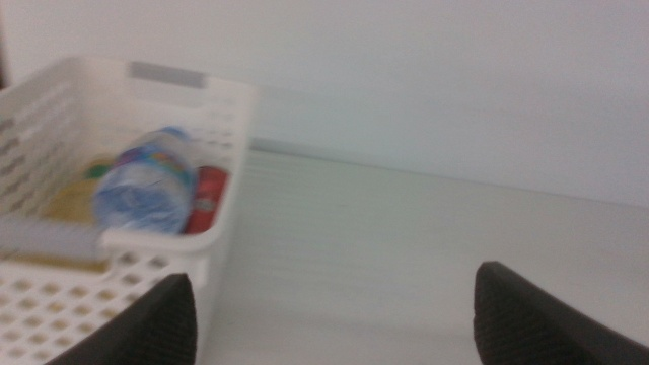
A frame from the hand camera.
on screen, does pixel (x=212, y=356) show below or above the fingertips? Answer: below
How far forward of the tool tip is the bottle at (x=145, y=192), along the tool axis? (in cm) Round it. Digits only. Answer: 24
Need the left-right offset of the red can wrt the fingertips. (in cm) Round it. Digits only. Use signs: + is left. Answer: +11
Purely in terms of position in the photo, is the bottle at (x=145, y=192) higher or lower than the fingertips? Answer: higher
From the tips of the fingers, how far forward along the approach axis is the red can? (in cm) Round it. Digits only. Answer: 32
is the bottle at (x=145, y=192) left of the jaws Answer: yes
